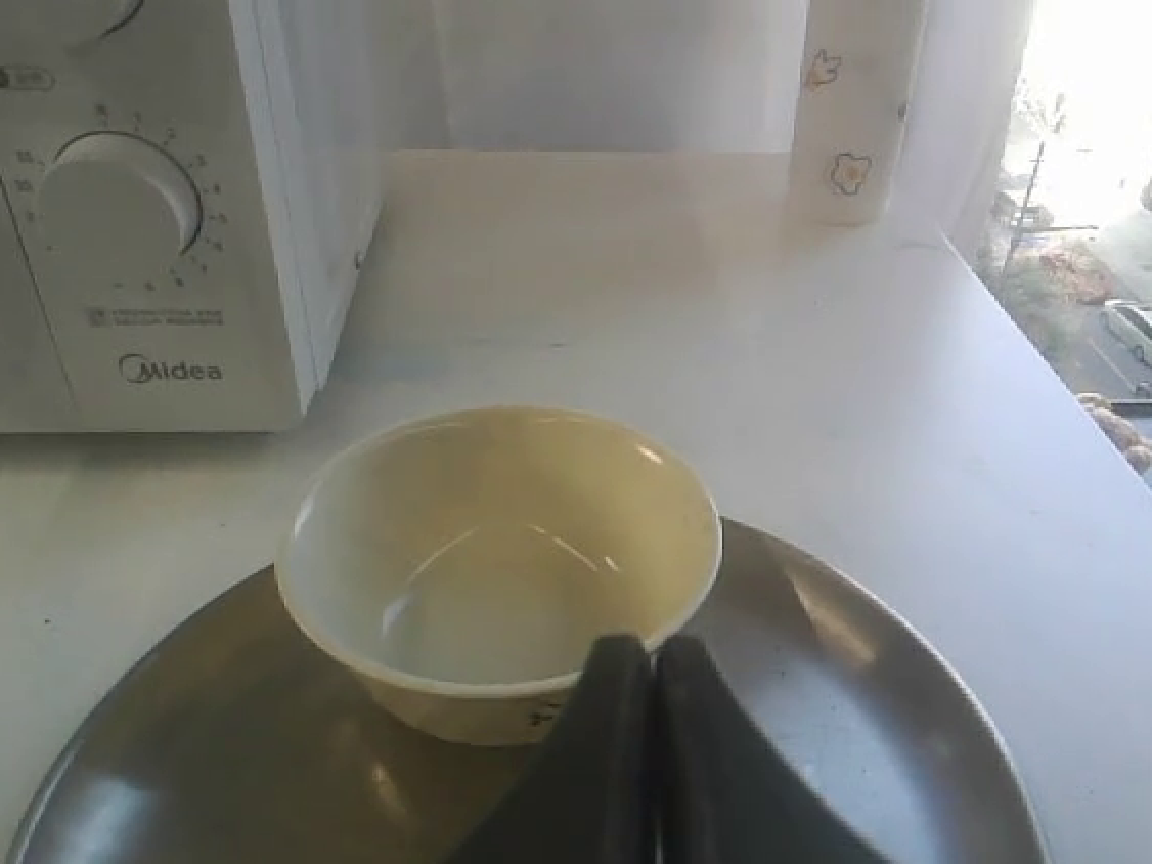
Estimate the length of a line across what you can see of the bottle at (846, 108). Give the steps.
Real span ≈ 6.2 cm
Edge pixels: (798, 103), (904, 116)
Span in the image = √((904 − 798)² + (116 − 103)²) = 107 px
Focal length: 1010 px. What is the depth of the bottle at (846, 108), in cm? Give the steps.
Depth = focal length × real span ÷ span in the image = 1010 × 6.2 ÷ 107 = 58.5 cm
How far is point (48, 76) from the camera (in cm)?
31.7
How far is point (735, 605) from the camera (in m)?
0.349
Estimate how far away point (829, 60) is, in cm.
58.5
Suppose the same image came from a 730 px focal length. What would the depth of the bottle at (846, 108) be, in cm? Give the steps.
Depth = focal length × real span ÷ span in the image = 730 × 6.2 ÷ 107 = 42.3 cm
